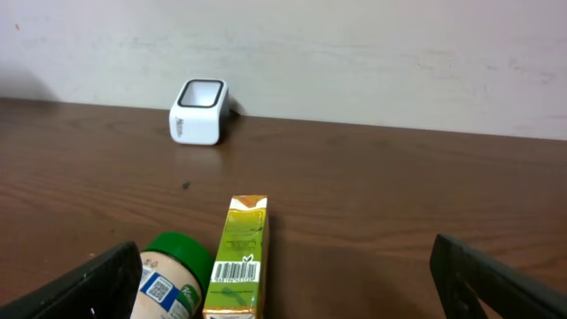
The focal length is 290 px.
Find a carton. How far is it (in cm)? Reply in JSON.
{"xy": [235, 293], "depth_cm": 20.6}
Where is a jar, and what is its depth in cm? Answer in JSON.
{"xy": [178, 261], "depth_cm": 22.1}
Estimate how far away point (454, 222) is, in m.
0.348
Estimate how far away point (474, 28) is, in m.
0.468
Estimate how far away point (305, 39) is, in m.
0.525
